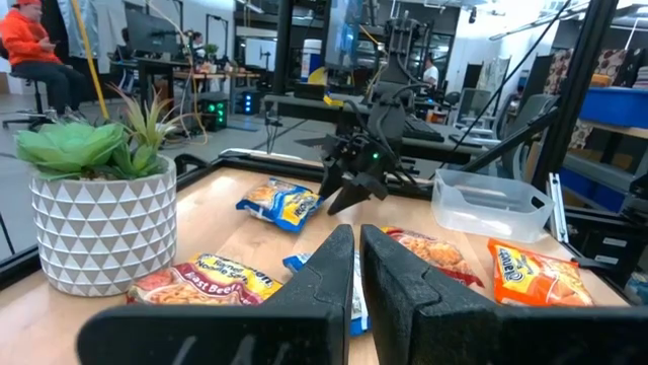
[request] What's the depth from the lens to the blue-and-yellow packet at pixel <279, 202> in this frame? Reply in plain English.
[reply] Roughly 20.7 inches from the viewpoint.
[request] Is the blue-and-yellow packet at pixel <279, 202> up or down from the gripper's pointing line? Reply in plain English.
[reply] In gripper coordinates, the vertical direction toward the blue-and-yellow packet at pixel <279, 202> is down.
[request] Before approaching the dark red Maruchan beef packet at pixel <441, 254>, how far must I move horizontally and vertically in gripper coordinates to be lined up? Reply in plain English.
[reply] It's 5.4 inches to the right and 6.8 inches down in the gripper's frame.
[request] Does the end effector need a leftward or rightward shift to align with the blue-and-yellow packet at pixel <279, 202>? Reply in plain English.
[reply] I'd say left.
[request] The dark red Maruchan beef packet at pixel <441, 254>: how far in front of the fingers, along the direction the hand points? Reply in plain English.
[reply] About 10.7 inches along the axis.
